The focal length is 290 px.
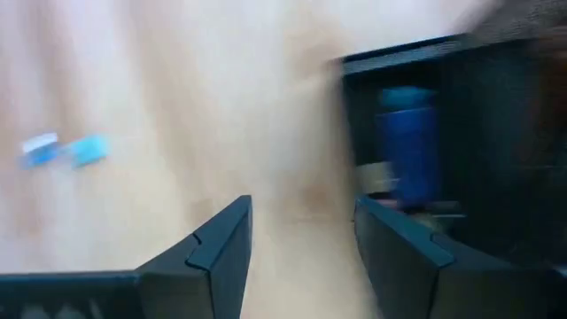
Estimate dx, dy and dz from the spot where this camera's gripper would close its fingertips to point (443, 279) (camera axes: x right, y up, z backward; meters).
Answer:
(0.023, -0.006, 0.050)

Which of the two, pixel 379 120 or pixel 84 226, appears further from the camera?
pixel 84 226

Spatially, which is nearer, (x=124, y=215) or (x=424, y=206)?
(x=424, y=206)

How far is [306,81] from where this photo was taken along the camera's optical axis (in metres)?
0.169

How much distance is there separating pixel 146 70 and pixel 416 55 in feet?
0.526

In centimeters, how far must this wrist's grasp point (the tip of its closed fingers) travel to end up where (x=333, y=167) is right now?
6.2

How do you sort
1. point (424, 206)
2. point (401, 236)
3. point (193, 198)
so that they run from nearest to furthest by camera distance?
point (401, 236) → point (424, 206) → point (193, 198)

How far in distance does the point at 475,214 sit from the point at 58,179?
9.94 inches

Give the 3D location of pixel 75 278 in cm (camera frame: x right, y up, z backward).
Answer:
(-2.4, -1.4, -3.4)

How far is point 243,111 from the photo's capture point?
0.573ft

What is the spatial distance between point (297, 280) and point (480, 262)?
123 mm

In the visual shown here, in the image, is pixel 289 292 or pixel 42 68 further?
pixel 42 68

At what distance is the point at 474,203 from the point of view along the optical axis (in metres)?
0.143

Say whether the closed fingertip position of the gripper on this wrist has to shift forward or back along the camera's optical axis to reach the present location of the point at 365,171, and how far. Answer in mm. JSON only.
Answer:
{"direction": "forward", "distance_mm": 54}

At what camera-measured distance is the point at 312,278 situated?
16.8cm

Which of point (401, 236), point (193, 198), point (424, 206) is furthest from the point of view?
point (193, 198)

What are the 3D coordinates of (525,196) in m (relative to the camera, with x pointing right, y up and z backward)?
(0.115, -0.018, -0.134)

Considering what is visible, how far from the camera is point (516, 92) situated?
14.0cm

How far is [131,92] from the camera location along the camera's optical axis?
18.5 cm

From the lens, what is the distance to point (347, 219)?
165 mm

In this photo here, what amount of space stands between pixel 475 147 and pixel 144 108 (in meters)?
0.191

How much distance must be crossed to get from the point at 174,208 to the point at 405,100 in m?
0.149

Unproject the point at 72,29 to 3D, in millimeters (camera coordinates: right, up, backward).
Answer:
(-141, 87, -192)

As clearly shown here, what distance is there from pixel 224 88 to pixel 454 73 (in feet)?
0.418

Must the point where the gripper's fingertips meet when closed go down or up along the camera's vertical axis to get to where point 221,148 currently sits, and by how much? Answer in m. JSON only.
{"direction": "up", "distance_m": 0.025}

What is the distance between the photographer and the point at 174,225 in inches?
7.09

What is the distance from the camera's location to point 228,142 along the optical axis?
0.176 m
